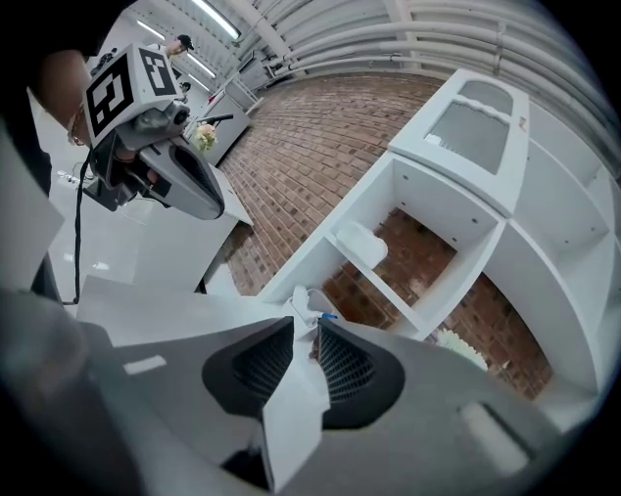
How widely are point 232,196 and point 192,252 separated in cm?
53.8

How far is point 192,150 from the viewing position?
0.425 feet

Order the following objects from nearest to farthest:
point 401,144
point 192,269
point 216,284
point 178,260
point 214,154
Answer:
point 401,144 < point 178,260 < point 192,269 < point 216,284 < point 214,154

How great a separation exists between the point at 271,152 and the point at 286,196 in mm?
577

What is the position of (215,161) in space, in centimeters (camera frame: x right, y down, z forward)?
(-121.0, -110.2, 154.0)

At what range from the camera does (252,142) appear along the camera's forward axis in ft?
4.48

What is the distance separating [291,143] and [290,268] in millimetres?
1086

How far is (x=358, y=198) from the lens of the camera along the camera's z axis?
30.4 cm

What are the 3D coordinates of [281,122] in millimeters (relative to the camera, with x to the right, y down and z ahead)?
(-285, -1243, 1188)

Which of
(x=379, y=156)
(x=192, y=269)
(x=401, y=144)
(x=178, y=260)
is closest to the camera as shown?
(x=401, y=144)

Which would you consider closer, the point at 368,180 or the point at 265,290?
the point at 368,180

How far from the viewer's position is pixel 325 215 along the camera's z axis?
69.8cm

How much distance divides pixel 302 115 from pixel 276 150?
1.405 ft

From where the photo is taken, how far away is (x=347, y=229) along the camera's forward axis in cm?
27.0

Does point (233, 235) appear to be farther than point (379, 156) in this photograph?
Yes

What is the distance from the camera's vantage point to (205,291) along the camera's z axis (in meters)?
1.01

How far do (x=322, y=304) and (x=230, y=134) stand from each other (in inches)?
83.83

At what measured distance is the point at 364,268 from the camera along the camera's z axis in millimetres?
259

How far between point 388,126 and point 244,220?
1020 millimetres

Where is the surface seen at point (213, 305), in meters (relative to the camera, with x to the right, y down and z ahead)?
(-0.194, 0.116, 0.254)

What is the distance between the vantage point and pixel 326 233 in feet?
1.04

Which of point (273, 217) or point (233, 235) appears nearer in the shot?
point (273, 217)

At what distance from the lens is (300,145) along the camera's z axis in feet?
3.08
